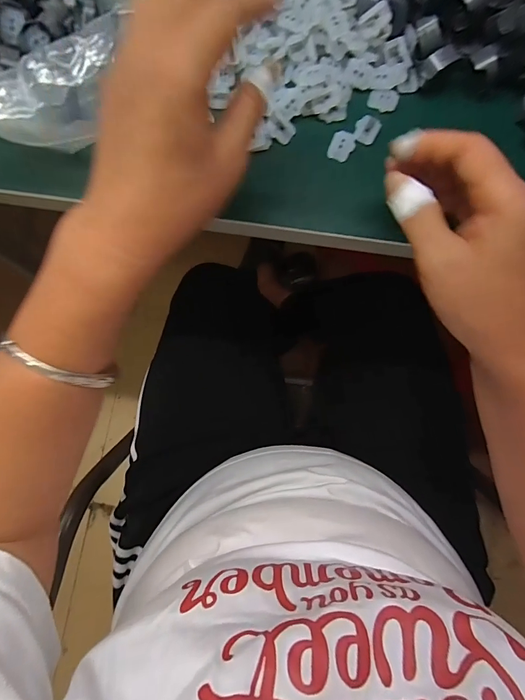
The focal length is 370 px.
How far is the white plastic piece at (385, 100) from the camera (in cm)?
29.4
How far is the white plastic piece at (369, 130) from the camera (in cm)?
28.7
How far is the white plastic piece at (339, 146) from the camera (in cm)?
28.8
